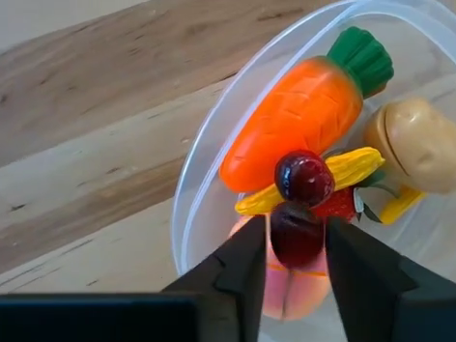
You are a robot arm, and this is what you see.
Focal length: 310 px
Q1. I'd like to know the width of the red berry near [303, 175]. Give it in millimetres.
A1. 21 millimetres.

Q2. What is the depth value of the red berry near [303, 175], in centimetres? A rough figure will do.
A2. 12 centimetres.

